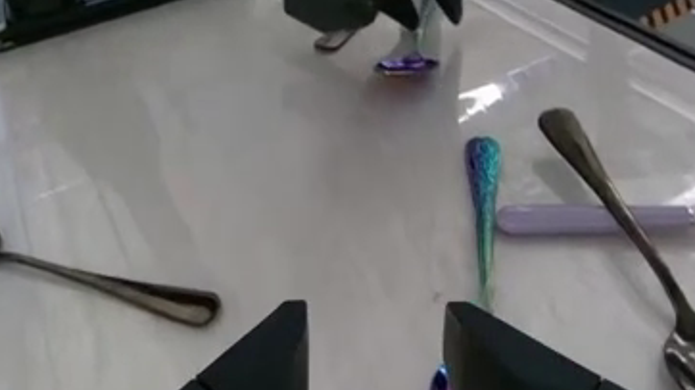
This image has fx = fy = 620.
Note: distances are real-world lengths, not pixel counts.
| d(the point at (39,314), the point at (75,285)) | 0.9 inches |
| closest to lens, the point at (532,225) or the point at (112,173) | The point at (532,225) |
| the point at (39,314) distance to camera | 11.5 inches |
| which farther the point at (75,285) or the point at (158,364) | The point at (75,285) |
